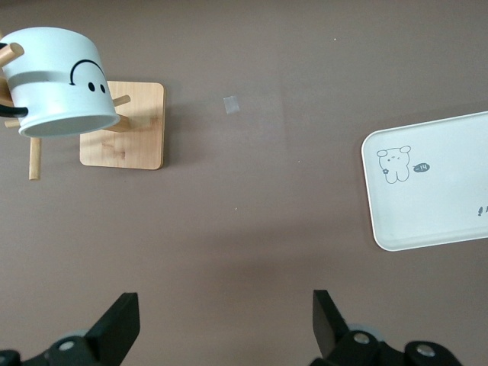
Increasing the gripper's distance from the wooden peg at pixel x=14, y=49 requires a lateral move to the right.
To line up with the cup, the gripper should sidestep left.
